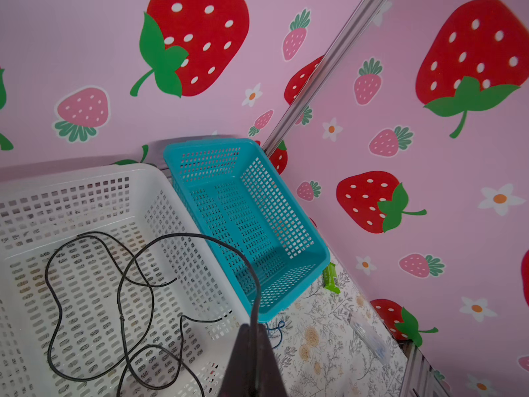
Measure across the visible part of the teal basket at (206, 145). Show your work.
True size ~ 34.9 cm
Opposite edges: (198, 140), (301, 294)
Apparent size = sqrt((301 - 198)**2 + (294 - 140)**2) = 185 px
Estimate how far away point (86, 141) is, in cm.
33.4
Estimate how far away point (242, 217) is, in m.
0.559
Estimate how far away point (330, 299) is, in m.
0.570
